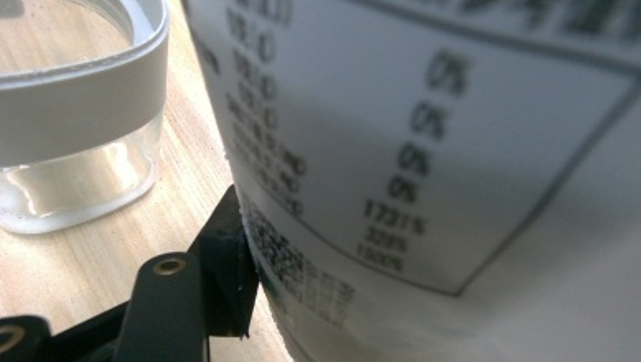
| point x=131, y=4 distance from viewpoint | 11.7 cm |
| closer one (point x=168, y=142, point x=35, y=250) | point x=35, y=250 |
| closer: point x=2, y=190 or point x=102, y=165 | point x=2, y=190 |
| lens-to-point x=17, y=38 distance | 18.6 cm |
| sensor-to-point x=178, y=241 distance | 17.7 cm |
